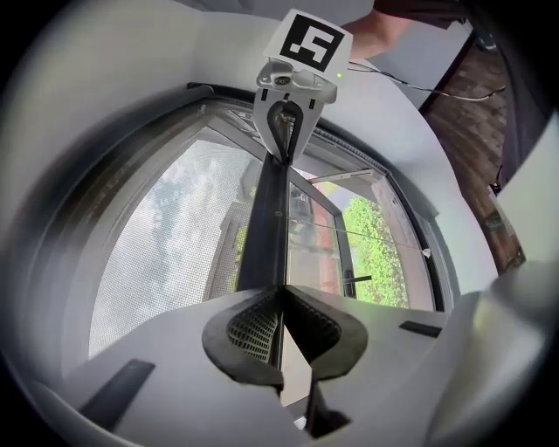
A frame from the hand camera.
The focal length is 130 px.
Quick one: the surface at (256,244) or the surface at (268,141), which is farther out from the camera? Answer: The surface at (268,141) is deeper.
How far from the camera would you say the surface at (277,132) is? Answer: About 15.9 cm from the camera.
What's the range from the camera to the black handle located at (353,281)? Answer: I'd say 48.0 cm.
Okay, how far behind the surface at (299,289) does the surface at (279,107) sit? Answer: Depth difference is 4.4 cm.
Looking at this photo, what's the depth of the surface at (265,252)? Answer: Approximately 12.1 cm.
Please report the distance between the lens and the surface at (336,176). Answer: It's roughly 52.7 cm from the lens.
